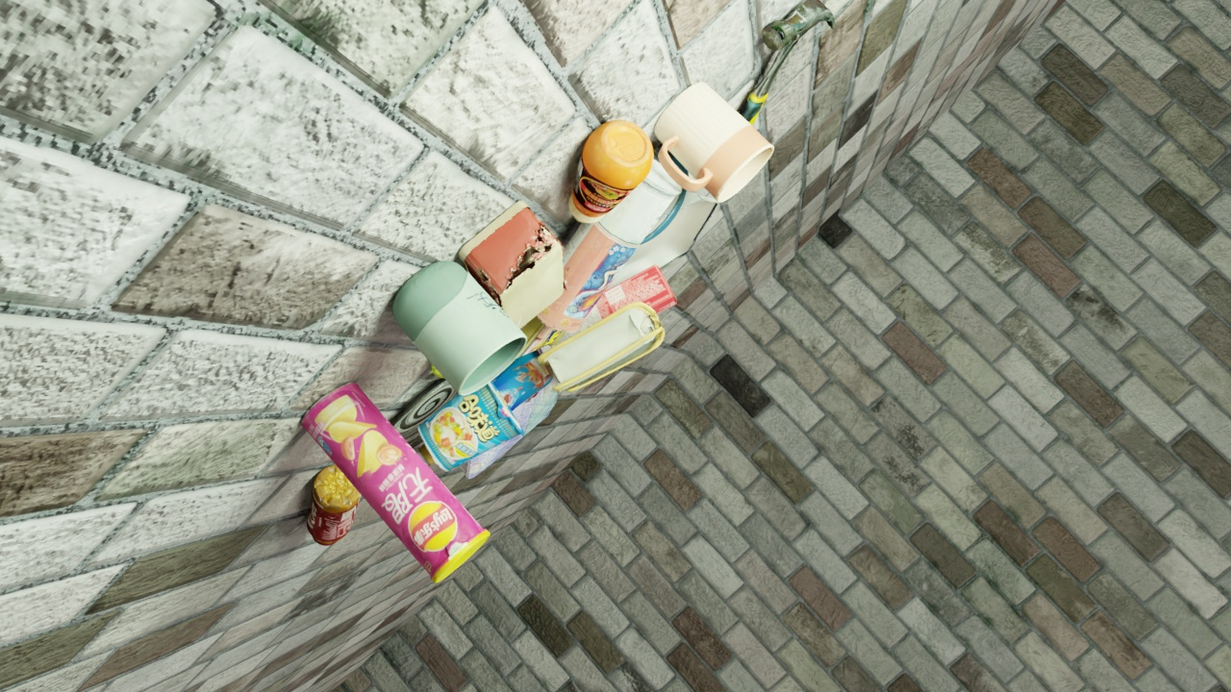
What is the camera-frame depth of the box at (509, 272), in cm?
90.5
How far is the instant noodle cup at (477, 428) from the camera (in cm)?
112.2
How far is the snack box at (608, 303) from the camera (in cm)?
126.5
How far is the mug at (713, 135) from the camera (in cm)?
95.2
